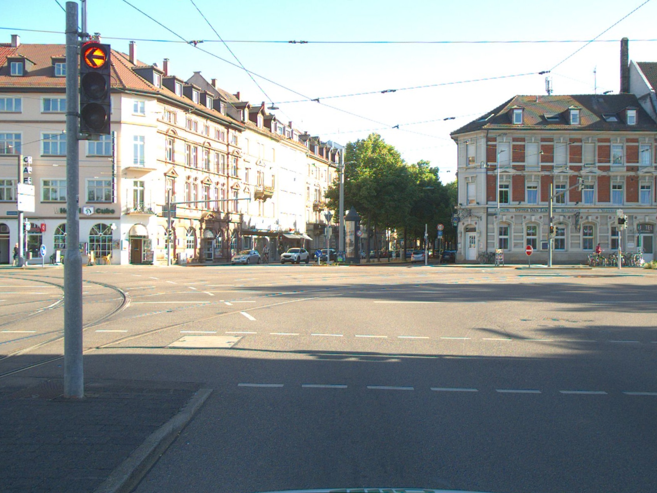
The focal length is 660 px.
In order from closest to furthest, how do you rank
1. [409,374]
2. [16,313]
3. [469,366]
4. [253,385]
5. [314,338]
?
1. [253,385]
2. [409,374]
3. [469,366]
4. [314,338]
5. [16,313]

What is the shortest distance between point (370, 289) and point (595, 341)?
10535mm

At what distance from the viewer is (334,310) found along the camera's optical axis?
14.5 meters

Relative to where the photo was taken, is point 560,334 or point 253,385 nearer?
point 253,385

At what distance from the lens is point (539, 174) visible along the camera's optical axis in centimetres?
5732

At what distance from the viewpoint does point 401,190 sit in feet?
233

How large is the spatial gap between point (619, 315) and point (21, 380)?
469 inches

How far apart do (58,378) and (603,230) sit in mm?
57160

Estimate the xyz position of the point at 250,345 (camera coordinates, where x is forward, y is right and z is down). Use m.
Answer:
(9.44, -1.10, 1.34)

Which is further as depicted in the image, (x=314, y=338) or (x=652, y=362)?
(x=314, y=338)

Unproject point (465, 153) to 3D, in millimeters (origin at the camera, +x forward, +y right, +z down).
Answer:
(59097, 12315, -7909)

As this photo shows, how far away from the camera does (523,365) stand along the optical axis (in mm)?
8407

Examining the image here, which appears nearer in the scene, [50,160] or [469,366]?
[469,366]

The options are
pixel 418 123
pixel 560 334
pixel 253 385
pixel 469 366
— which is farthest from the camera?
pixel 418 123

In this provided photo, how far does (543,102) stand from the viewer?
6138 cm

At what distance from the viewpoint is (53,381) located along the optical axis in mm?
7022

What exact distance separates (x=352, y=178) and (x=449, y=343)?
189ft

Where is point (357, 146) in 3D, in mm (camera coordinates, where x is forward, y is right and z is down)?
(70657, 3102, -10208)

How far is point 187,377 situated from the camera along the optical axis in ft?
24.0

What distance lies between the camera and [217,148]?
7103 centimetres

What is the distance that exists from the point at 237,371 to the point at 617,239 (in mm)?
56638

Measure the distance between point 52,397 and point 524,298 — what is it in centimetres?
1430

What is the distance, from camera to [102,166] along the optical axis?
57712 mm
